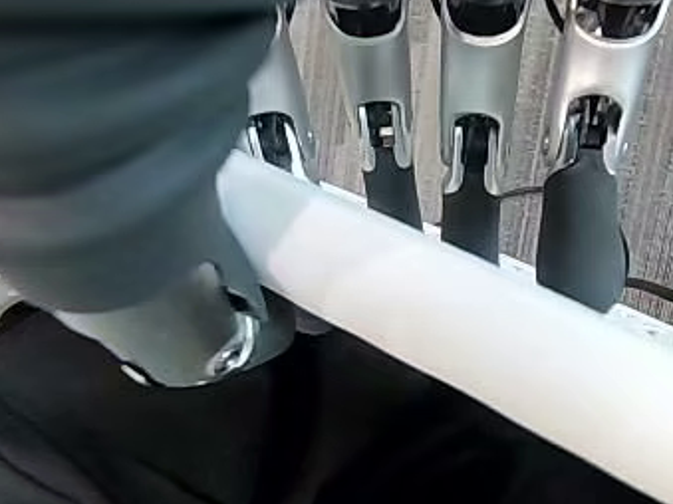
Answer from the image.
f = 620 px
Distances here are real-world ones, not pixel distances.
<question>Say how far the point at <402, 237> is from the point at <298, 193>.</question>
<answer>18 mm</answer>
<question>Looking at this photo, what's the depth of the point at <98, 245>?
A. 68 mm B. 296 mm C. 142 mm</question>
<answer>A.</answer>
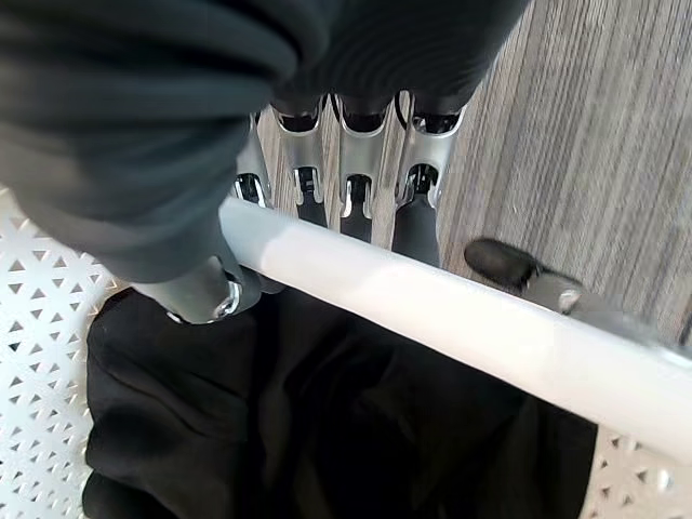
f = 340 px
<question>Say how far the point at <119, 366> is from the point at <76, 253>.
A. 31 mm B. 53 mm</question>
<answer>B.</answer>
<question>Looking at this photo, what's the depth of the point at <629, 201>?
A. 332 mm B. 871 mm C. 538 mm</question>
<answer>C.</answer>
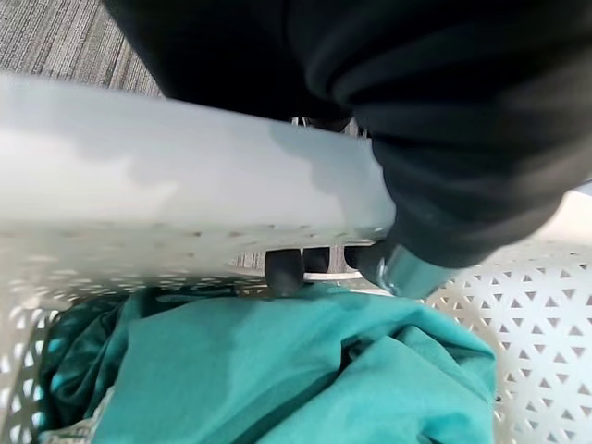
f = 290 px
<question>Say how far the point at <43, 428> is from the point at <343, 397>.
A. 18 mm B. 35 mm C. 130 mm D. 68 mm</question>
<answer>C.</answer>
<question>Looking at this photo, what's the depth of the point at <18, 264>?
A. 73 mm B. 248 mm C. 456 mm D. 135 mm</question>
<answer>A.</answer>
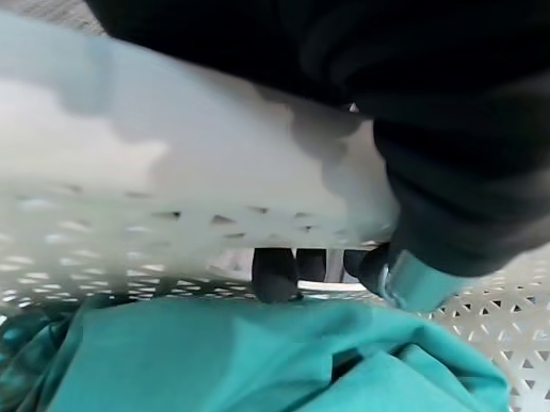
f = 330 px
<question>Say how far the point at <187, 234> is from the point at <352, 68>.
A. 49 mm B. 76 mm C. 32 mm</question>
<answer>A.</answer>
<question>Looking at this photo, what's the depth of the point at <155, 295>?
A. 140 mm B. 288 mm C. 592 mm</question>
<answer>A.</answer>
